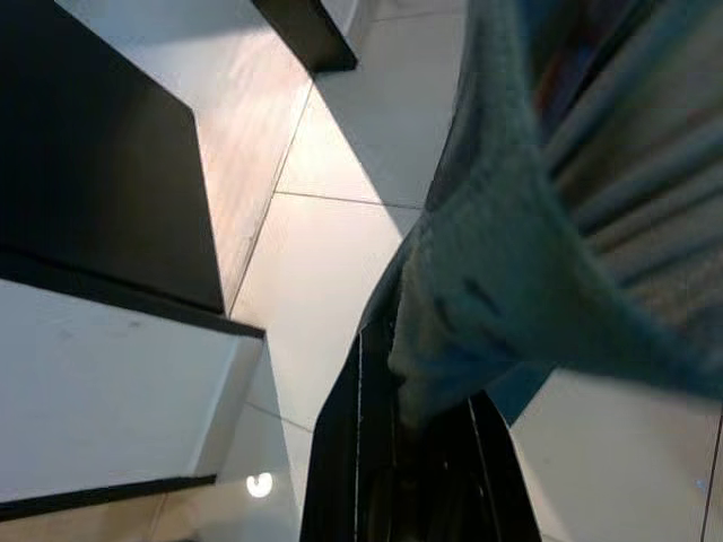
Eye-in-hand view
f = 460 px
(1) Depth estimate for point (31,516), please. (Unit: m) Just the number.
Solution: 0.687
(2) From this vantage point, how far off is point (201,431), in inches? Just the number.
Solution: 36.4
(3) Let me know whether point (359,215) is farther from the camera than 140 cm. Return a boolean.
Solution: false
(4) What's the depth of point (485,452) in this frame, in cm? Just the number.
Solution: 6.9
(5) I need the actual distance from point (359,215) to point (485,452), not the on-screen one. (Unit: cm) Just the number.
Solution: 97.6
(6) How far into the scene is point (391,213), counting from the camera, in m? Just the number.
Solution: 0.999
